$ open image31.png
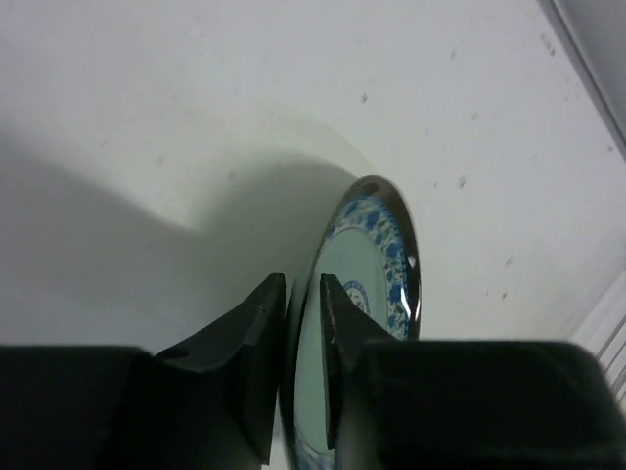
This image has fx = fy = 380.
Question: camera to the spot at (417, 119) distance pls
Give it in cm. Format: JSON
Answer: {"answer_cm": 22.5}

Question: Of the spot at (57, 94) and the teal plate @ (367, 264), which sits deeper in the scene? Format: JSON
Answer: {"answer": "teal plate @ (367, 264)"}

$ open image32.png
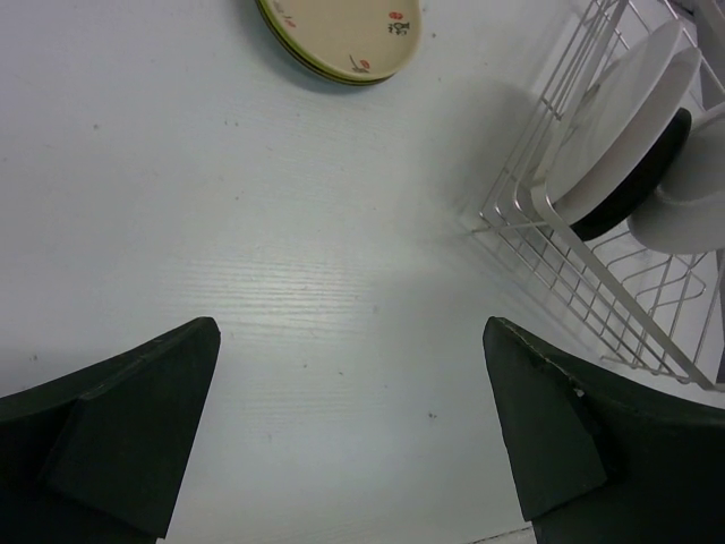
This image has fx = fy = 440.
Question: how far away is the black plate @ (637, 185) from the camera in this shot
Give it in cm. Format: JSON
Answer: {"answer_cm": 36.6}

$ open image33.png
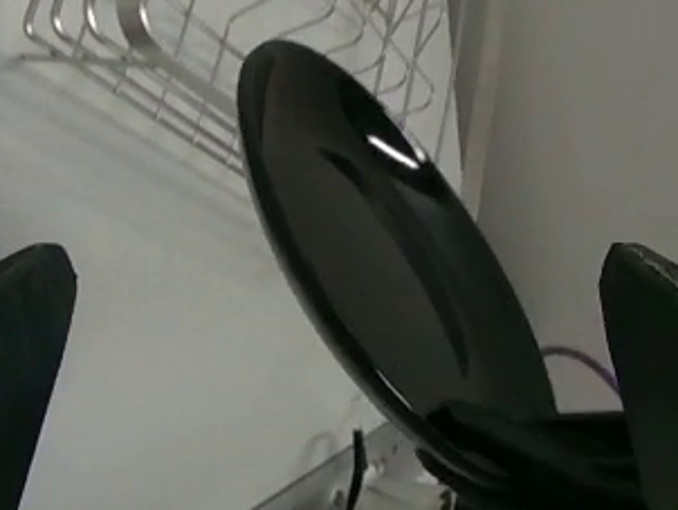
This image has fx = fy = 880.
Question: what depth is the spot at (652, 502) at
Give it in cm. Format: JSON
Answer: {"answer_cm": 12.6}

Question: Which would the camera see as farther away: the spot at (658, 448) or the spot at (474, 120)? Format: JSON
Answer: {"answer": "spot at (474, 120)"}

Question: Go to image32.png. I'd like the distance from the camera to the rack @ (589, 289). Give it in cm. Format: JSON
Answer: {"answer_cm": 50.0}

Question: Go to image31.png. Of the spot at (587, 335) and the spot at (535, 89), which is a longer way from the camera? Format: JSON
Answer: {"answer": "spot at (587, 335)"}

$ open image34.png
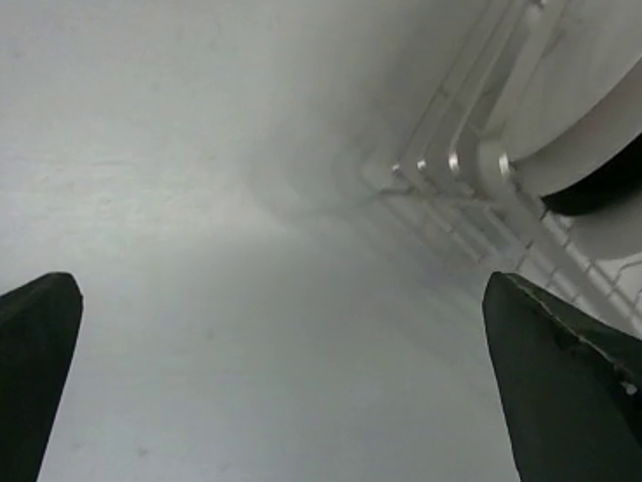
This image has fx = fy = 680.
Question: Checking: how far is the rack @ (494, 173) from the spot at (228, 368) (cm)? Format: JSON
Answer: {"answer_cm": 15.4}

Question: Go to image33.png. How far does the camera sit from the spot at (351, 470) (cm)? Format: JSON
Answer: {"answer_cm": 62.1}

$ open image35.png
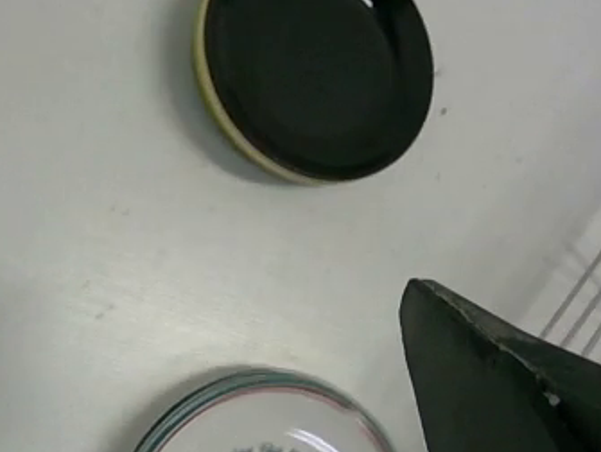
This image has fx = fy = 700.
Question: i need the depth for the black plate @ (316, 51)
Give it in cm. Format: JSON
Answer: {"answer_cm": 42.5}

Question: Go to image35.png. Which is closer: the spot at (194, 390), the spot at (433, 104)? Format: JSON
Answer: {"answer": "spot at (194, 390)"}

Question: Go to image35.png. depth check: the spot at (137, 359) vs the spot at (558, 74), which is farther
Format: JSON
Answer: {"answer": "spot at (558, 74)"}

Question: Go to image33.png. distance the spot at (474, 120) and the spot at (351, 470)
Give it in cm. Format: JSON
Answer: {"answer_cm": 32.8}

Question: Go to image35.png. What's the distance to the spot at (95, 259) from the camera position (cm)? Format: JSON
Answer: {"answer_cm": 36.9}

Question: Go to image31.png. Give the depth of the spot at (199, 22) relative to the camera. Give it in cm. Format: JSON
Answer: {"answer_cm": 15.5}

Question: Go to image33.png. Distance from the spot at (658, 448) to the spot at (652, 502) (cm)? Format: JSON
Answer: {"answer_cm": 0.9}

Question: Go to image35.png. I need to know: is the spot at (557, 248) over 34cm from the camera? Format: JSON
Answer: {"answer": true}

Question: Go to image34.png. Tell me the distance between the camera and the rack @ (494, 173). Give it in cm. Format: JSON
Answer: {"answer_cm": 29.5}

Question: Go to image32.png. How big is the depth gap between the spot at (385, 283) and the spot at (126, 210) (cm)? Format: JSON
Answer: {"answer_cm": 8.6}

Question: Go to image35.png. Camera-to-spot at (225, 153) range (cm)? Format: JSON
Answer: {"answer_cm": 41.1}

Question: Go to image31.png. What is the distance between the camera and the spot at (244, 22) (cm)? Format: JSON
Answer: {"answer_cm": 16.5}

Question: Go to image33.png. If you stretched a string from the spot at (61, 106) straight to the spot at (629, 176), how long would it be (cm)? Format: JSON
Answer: {"answer_cm": 47.1}

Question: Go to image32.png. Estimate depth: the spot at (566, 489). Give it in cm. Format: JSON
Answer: {"answer_cm": 8.9}

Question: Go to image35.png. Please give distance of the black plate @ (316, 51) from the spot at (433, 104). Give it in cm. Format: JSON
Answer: {"answer_cm": 10.4}

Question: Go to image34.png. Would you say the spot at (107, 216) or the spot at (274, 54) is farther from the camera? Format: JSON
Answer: {"answer": "spot at (274, 54)"}

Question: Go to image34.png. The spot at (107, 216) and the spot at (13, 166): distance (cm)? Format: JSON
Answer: {"answer_cm": 4.4}

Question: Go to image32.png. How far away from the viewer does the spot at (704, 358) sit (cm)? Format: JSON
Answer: {"answer_cm": 59.8}

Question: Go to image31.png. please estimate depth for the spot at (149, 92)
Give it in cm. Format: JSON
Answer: {"answer_cm": 14.8}

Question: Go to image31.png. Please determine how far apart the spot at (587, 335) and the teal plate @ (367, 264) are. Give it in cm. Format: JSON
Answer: {"answer_cm": 32.4}

